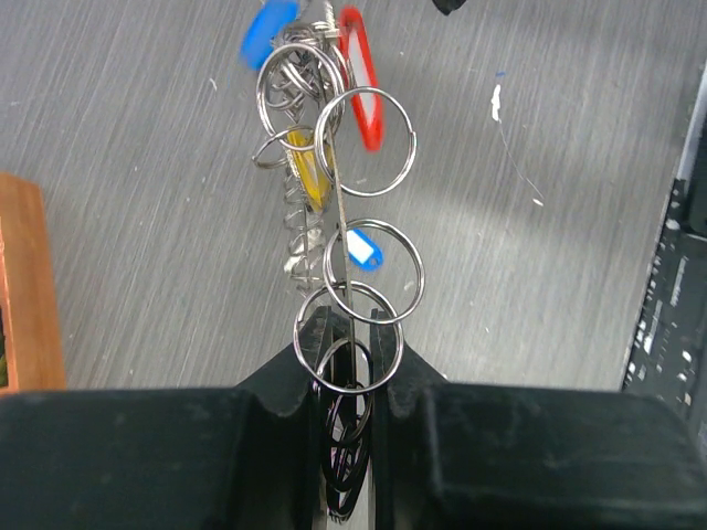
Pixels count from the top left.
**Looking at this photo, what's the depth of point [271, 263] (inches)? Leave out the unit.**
14.2

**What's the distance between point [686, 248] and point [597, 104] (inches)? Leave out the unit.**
5.4

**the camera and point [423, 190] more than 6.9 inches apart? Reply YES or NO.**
YES

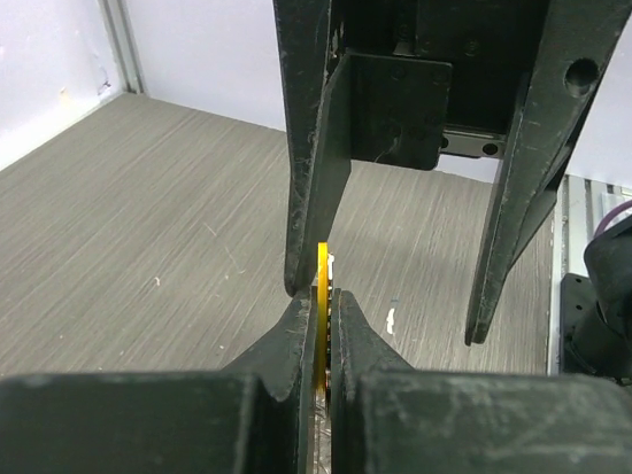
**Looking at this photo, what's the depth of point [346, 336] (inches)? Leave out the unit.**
3.9

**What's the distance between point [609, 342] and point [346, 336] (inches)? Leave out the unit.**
14.7

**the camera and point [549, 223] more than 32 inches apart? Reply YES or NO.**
NO

